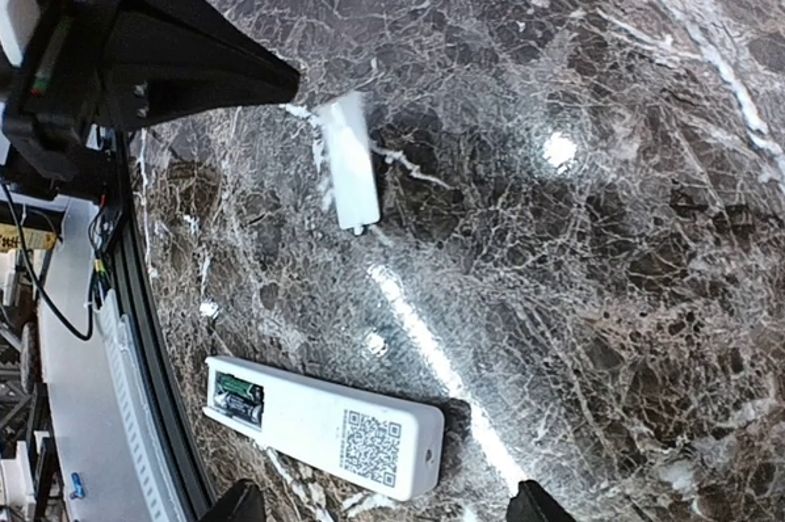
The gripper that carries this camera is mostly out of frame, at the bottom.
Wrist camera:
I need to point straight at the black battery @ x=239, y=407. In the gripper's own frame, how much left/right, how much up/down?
7.8 centimetres to the left and 7.0 centimetres down

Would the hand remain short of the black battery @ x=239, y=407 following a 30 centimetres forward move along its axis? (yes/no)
no

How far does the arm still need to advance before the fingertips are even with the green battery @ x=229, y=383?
11.8 centimetres

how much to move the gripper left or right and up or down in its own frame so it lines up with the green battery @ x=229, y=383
8.6 centimetres to the left and 6.3 centimetres down

